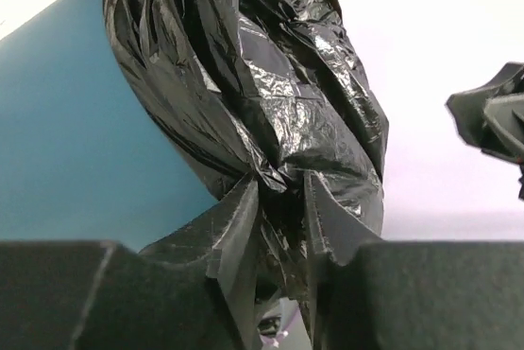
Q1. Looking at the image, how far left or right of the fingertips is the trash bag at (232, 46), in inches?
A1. left: 0.6

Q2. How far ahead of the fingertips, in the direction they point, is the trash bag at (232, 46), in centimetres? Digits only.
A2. 1.7

